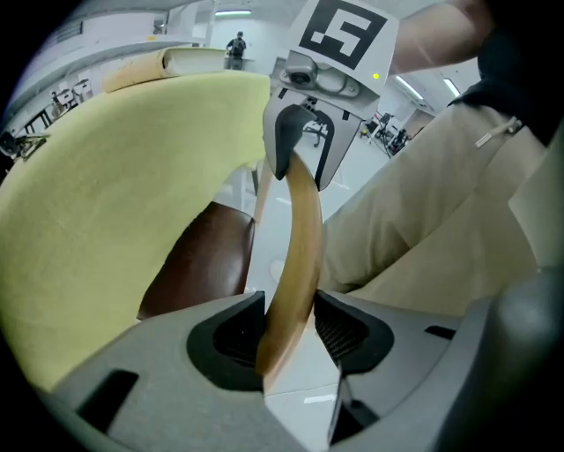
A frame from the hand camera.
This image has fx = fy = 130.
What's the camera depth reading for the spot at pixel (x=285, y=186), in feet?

4.1

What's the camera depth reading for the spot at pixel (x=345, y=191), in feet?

5.0

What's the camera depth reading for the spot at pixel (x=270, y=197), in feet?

3.8

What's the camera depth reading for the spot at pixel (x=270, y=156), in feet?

0.5

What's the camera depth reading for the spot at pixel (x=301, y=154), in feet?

5.4

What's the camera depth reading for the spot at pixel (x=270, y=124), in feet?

0.4

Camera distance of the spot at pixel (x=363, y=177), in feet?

6.1

